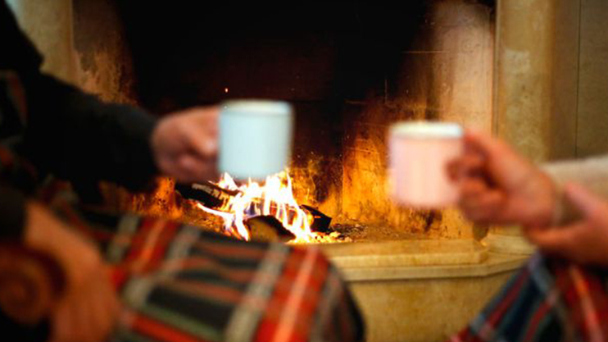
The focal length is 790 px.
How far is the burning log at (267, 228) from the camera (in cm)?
240.0
